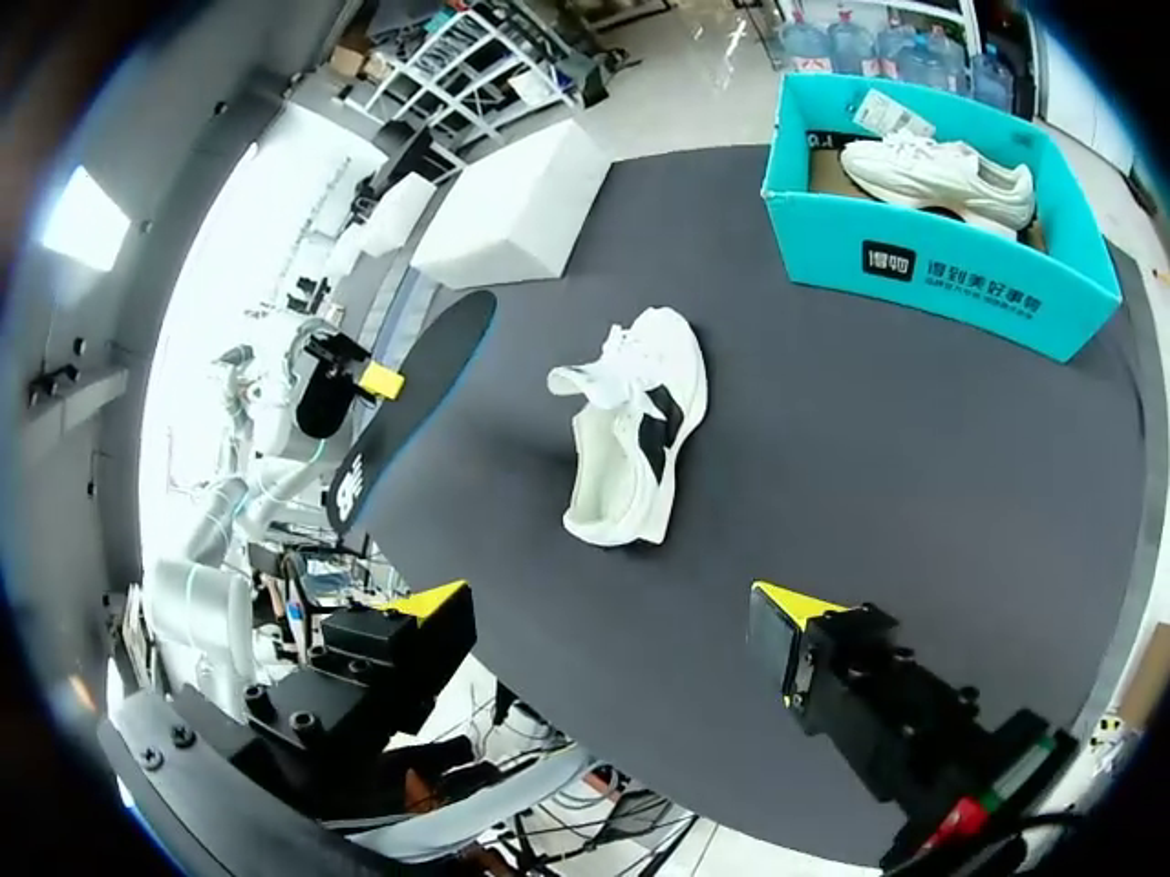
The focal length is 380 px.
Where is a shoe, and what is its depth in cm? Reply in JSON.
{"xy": [644, 391], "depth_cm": 39.8}
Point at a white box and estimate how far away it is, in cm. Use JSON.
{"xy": [509, 220], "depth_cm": 51.2}
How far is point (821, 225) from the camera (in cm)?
28.4
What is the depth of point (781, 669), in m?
0.078
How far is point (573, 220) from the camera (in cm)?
60.0
